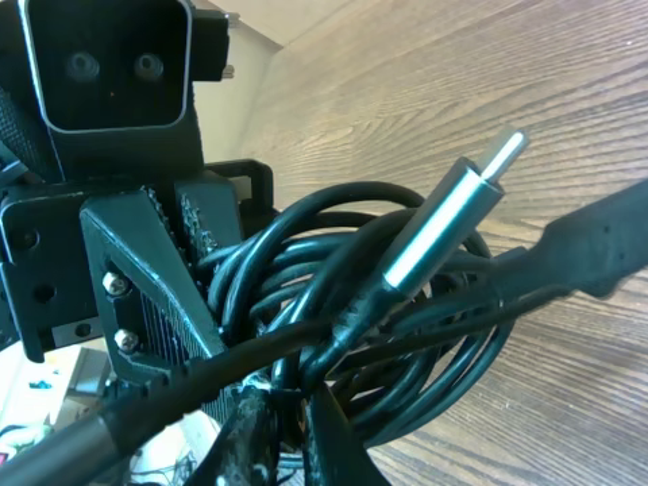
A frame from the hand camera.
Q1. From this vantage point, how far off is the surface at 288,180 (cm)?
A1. About 72.9 centimeters.

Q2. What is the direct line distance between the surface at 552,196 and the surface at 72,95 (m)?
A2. About 0.316 meters.

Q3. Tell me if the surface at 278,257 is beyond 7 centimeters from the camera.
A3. Yes.

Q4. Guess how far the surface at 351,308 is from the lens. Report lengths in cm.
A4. About 8.7 centimeters.

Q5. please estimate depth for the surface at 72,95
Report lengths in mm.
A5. About 122 millimeters.

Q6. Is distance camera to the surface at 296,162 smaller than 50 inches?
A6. Yes.

